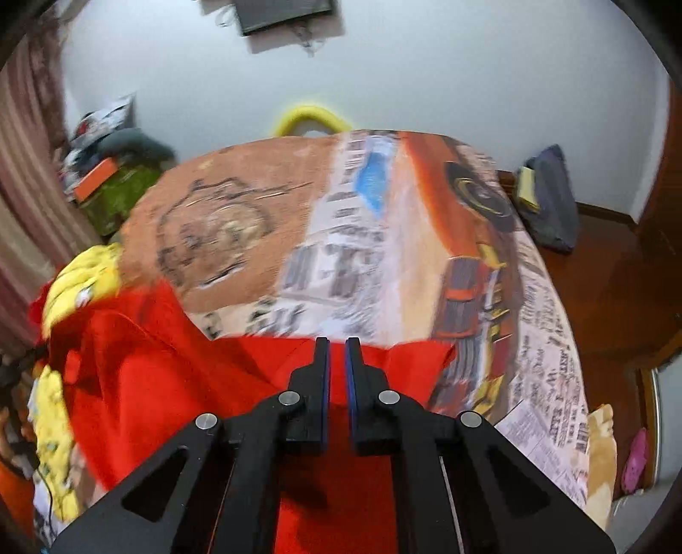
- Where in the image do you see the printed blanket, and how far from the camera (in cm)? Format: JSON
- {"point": [362, 238], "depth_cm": 31.2}
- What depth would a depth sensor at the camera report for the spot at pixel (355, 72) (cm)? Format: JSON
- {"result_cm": 82.3}
